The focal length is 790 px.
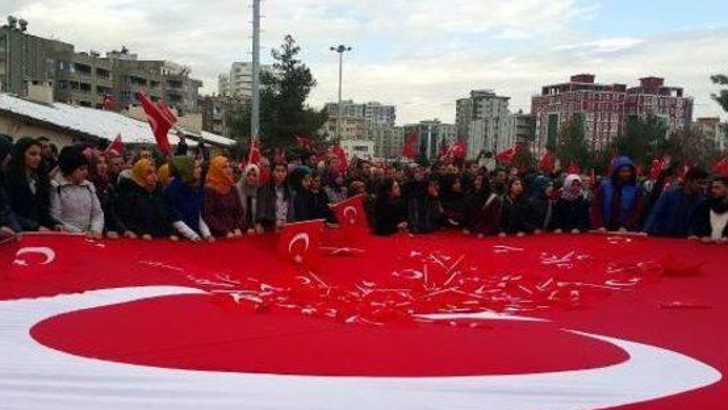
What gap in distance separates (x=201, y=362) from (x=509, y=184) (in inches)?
277

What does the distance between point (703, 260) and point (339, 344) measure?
4672 mm

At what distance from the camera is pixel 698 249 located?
7.56 m

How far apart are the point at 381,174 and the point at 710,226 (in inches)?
238

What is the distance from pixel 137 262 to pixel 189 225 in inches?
55.5

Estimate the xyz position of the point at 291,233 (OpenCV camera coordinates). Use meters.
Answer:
(-0.68, 0.26, 7.37)

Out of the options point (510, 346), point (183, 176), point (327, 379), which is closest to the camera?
point (327, 379)

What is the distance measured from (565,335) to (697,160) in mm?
38045

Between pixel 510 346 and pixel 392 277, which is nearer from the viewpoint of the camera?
pixel 510 346

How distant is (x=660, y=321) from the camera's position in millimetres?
5182

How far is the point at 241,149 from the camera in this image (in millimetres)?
33471

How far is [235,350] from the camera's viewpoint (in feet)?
12.2

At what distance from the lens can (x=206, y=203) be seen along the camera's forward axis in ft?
25.4

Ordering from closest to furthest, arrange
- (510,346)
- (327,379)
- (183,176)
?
(327,379) → (510,346) → (183,176)

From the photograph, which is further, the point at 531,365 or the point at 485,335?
the point at 485,335

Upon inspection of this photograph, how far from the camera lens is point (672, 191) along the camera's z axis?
340 inches

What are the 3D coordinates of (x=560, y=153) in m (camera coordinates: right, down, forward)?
(11.59, -3.06, 46.63)

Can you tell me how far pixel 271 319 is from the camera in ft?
14.8

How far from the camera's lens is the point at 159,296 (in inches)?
197

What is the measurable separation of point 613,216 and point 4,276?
6610 mm

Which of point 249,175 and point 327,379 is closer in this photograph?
point 327,379

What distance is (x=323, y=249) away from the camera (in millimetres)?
7896

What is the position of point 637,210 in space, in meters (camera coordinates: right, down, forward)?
(3.18, 0.07, 9.16)
